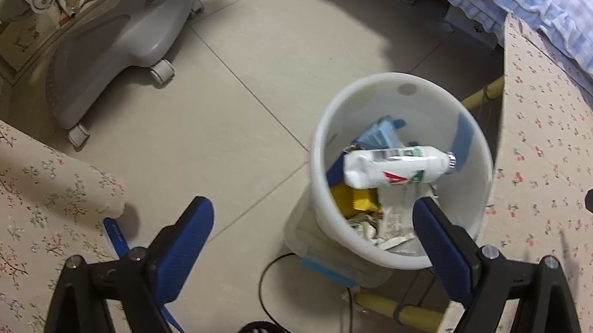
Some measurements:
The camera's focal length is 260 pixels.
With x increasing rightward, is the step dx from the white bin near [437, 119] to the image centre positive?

No.

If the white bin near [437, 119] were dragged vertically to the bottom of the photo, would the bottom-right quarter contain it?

Yes.

